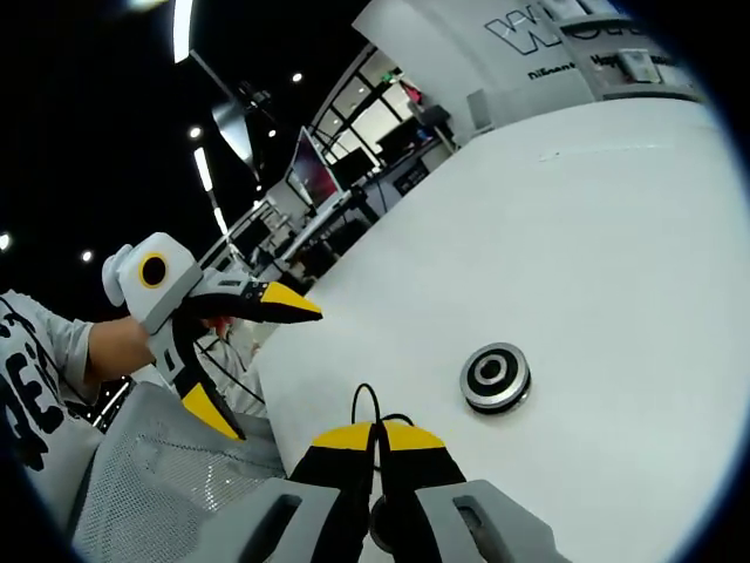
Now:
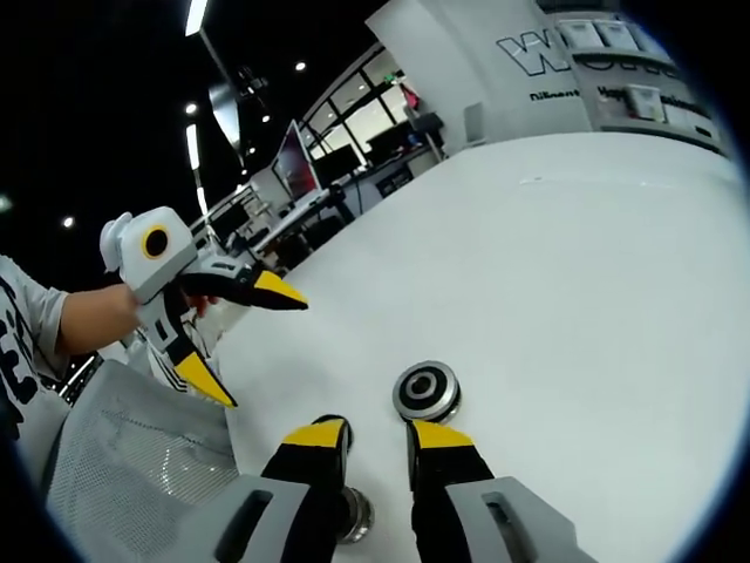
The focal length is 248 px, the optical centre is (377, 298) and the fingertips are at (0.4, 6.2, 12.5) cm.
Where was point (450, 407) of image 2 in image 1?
[522, 392]
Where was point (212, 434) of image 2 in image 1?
[257, 448]
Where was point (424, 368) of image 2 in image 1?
[493, 351]
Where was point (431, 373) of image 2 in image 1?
[501, 356]
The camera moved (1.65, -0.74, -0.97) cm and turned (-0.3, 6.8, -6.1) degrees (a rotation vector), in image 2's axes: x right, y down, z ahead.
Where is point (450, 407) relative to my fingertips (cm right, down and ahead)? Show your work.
Match in image 1: (522, 392)
Lens distortion: too large to triangulate
Depth by eye ≈ 13.3 cm
Right of the camera ≈ 4.3 cm
Down from the camera ≈ 6.4 cm
From the fingertips = (right, down, depth) - fingertips = (4.3, 6.4, 13.3) - (0.4, 6.2, 12.5) = (3.9, 0.2, 0.8) cm
Between the fingers? maybe
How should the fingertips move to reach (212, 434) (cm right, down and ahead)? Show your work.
Match in image 1: (257, 448)
Lens distortion: too large to triangulate
Depth by eye ≈ 21.9 cm
Right of the camera ≈ -20.1 cm
Down from the camera ≈ 16.5 cm
From the fingertips = (right, down, depth) - fingertips = (-20.1, 16.5, 21.9) - (0.4, 6.2, 12.5) = (-20.5, 10.3, 9.4) cm
Between the fingers? no
